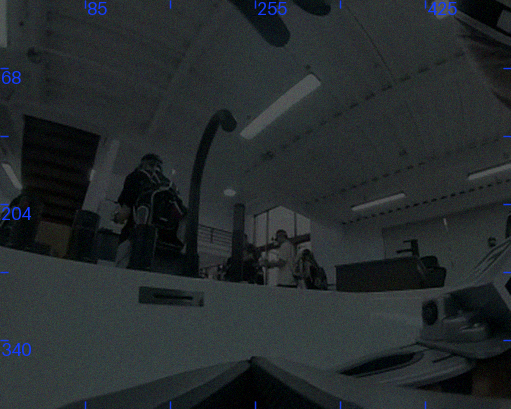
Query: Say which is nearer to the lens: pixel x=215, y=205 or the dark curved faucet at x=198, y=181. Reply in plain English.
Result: It looks like the dark curved faucet at x=198, y=181 is nearer.
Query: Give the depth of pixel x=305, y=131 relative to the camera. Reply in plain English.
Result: Pixel x=305, y=131 sits about 3.11m away.
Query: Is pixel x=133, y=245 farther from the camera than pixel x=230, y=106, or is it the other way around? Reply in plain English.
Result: Probably pixel x=230, y=106.
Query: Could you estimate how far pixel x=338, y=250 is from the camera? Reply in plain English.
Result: That's 5.84m.
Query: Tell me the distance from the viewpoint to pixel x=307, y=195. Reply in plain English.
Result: I'd say 4.90m.
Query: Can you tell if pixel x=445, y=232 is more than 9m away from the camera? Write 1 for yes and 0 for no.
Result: 0
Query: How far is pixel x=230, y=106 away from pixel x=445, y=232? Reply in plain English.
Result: Roughly 5.57m.
